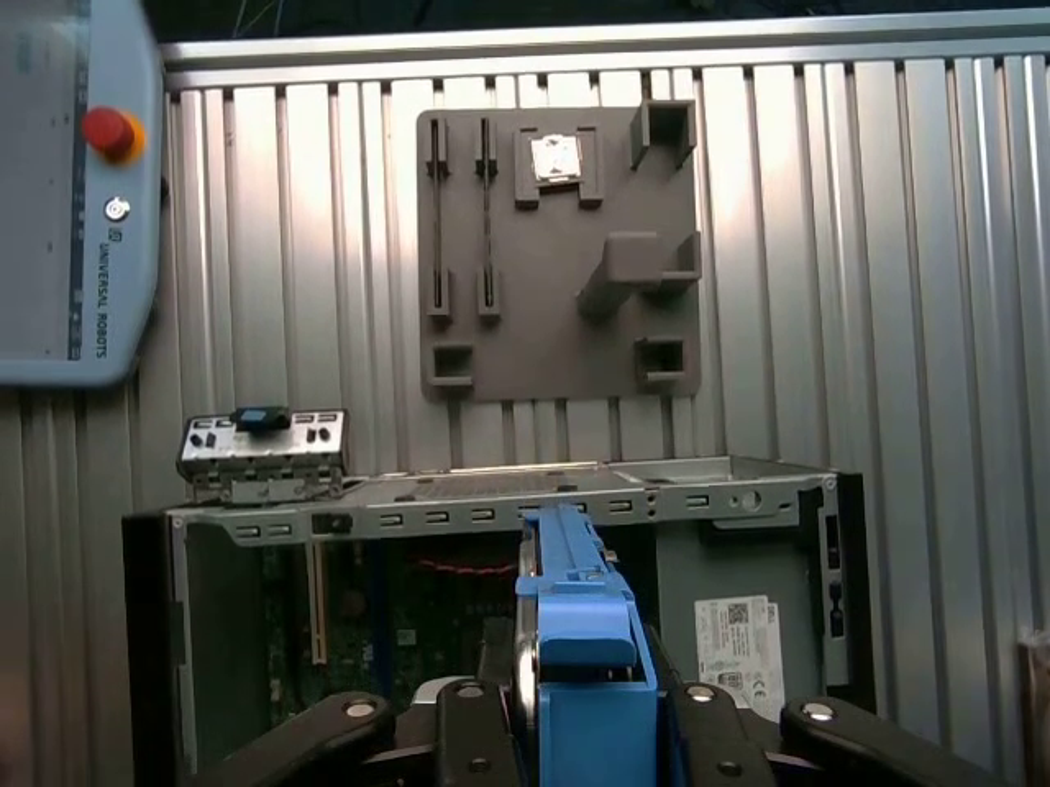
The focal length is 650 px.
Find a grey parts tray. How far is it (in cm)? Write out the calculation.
Pixel: (560, 241)
Edges: (556, 110), (562, 397)
Apparent span = √((562 - 556)² + (397 - 110)²) = 287 px
True span ≈ 21.4 cm
Depth = focal length × true span / apparent span = 650 × 21.4 / 287 = 48.5 cm
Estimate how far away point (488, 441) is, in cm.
48.4
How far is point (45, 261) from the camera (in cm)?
45.1
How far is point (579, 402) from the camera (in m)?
0.49
